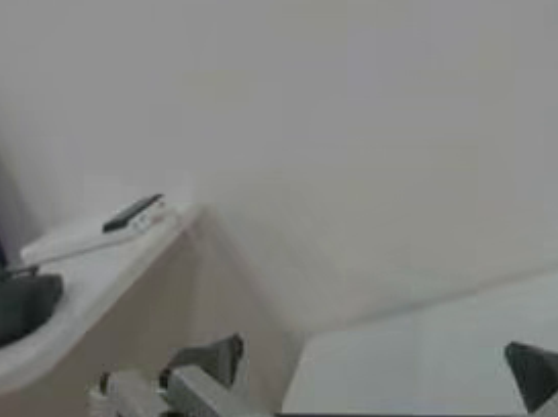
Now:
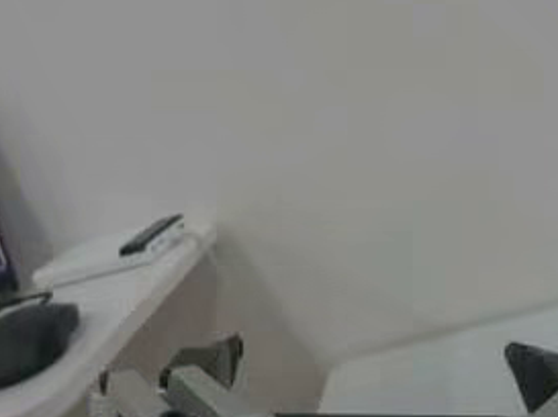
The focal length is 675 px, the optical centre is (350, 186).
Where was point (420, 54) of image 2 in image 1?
[388, 41]
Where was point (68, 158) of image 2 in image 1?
[54, 140]
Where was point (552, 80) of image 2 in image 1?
[513, 66]
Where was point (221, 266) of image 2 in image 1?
[201, 242]
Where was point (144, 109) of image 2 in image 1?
[127, 93]
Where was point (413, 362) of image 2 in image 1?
[383, 334]
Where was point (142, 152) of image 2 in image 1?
[125, 134]
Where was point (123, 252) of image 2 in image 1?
[106, 228]
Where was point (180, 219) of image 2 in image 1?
[161, 198]
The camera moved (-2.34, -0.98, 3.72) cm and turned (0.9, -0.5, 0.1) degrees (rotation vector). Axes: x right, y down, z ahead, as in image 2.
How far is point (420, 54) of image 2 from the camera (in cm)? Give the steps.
Match in image 1: (388, 41)
Lens distortion: small
Without the rotation = (388, 41) rotated by (-0.9, 0.5, -0.1) degrees = (394, 52)
Disparity in x = 394 − 420 = -26 px
Pixels from centre = 394 − 350 = 44 px
Depth = (focal length × move right − pixels from centre × move ahead) / disparity = (675 × (-2.34) − 44 × 3.72) / (-26) = (-1579.5 − 163.68) / (-26) = -1743.18 / (-26) = 67.0 cm
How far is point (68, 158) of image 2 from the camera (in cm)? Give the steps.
Match in image 1: (54, 140)
Lens distortion: small
Without the rotation = (54, 140) rotated by (-0.9, 0.5, -0.1) degrees = (61, 151)
Disparity in x = 61 − 68 = -7 px, too small to triangulate
Depth by eye ≈ 76.9 cm
